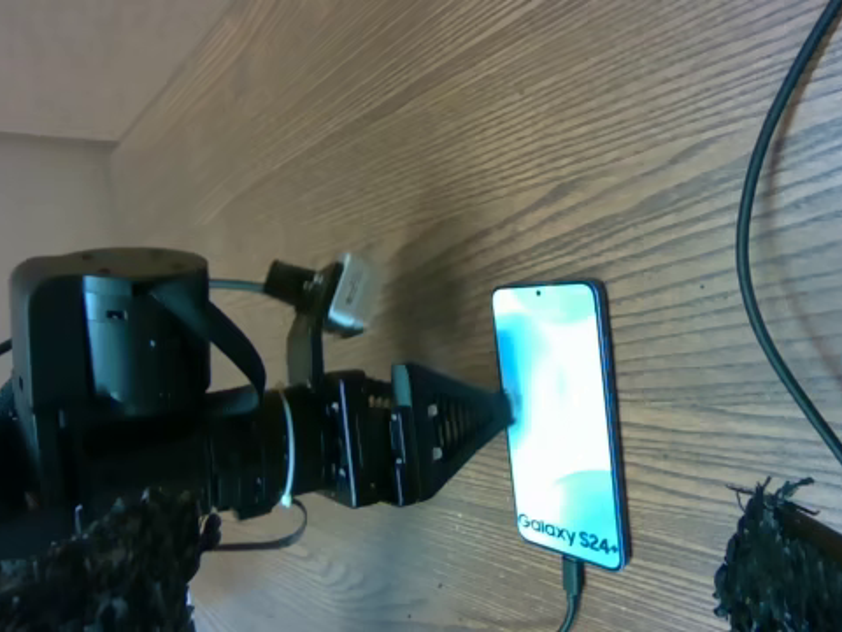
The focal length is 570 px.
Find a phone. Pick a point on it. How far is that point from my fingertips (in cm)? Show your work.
Where the fingertips would meet: pixel (469, 522), depth ≈ 9.5 cm
Phone: pixel (551, 315), depth ≈ 31.2 cm
Ahead = object depth - fingertip depth = 31.2 - 9.5 = 21.7 cm
Right of the fingertips ≈ 4.5 cm
Down from the fingertips ≈ -3.4 cm
Straight-line distance = √(ahead² + right² + down²) = √(21.7² + 4.5² + (-3.4)²) = 22.4 cm
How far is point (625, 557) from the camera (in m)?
0.30
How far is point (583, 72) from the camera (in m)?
0.29
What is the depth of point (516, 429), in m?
0.34
